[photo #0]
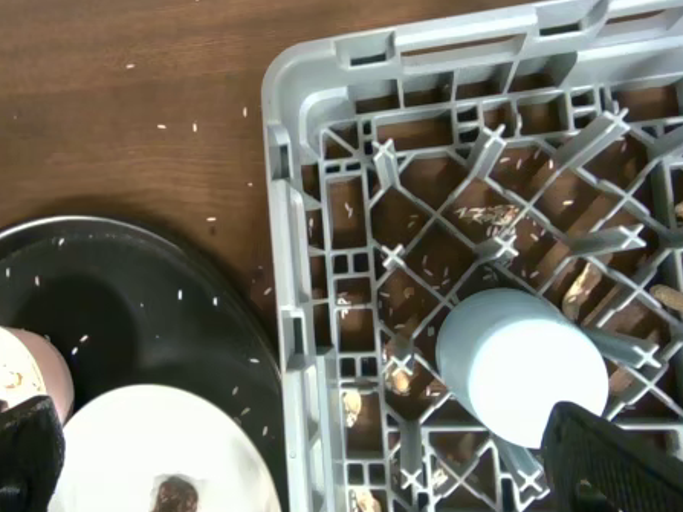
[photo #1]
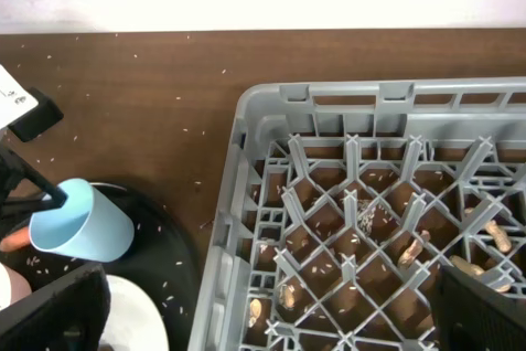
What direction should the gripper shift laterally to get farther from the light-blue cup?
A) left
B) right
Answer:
B
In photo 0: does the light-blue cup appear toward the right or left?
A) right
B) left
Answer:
A
